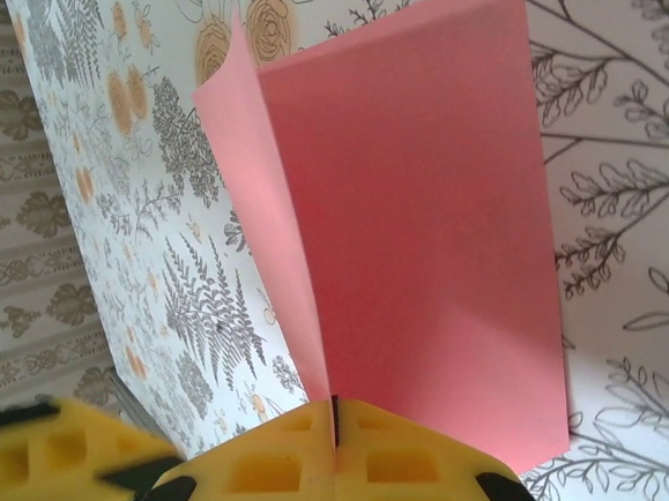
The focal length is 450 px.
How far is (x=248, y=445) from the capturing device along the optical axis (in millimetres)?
71

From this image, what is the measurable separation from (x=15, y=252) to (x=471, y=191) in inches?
28.51

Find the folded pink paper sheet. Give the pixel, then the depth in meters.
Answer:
(418,204), 0.099 meters

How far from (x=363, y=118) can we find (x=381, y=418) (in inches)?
2.47

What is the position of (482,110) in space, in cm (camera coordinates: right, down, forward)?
(2.9, -2.7, 8.8)

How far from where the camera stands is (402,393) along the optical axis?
0.384 ft

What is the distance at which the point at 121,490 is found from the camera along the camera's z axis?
5.05 inches

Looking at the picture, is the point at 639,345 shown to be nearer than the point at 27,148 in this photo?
Yes

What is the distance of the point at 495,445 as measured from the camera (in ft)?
0.346

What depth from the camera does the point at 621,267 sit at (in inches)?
3.29

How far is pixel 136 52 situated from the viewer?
0.797 ft

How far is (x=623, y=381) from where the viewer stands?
89 mm

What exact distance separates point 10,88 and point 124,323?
15.40 inches

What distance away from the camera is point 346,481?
0.061 m

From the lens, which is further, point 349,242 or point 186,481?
point 349,242

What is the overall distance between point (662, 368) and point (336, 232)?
74mm

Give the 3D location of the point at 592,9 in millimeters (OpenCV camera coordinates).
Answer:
(44, -41, 76)

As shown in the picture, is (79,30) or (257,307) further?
(79,30)
